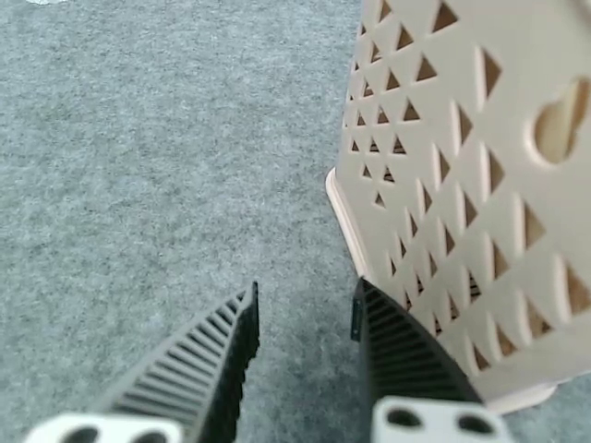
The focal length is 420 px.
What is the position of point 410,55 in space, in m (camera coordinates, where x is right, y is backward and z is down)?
(0.034, -0.116, -0.044)

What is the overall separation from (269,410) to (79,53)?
0.215 meters

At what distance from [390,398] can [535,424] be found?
13.4cm

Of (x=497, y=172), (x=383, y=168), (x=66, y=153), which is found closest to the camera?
(x=497, y=172)

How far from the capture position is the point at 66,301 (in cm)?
17.2

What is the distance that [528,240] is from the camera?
0.086 metres

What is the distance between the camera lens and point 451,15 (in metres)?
0.100

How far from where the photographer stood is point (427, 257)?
0.129 metres

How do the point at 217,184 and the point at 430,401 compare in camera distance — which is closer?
the point at 430,401

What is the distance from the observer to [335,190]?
0.202 metres

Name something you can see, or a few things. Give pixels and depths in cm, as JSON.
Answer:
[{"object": "beige perforated basket", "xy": [462, 185], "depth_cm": 10.4}]

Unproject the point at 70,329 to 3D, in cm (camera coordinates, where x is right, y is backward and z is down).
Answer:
(-8.5, -16.7, 4.5)

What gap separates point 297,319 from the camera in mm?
178

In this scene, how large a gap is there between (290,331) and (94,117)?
0.483ft

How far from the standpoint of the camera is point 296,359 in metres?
0.170

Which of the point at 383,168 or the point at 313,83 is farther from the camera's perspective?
the point at 313,83

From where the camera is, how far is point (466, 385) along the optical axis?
0.082 m

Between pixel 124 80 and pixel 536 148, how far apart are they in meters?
0.214
